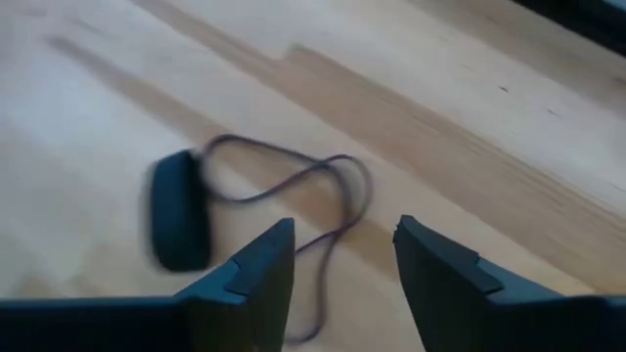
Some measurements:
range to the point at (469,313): 6.2 centimetres
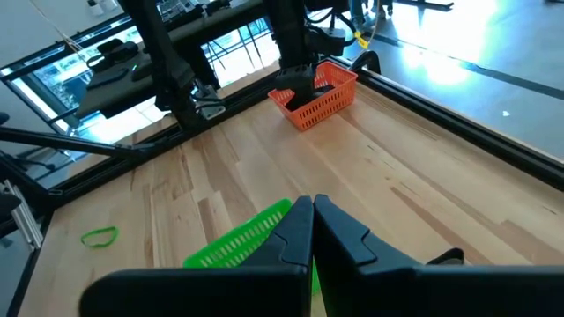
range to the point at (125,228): 51.3 centimetres
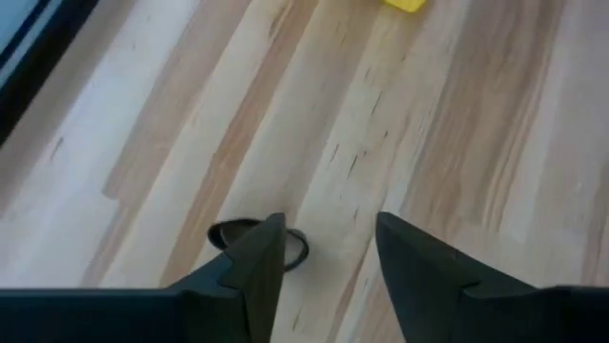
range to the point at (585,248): 18.2 centimetres
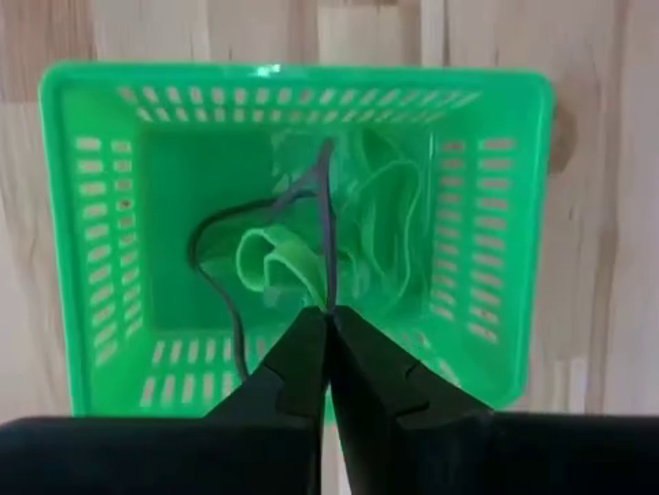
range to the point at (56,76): 11.5 centimetres
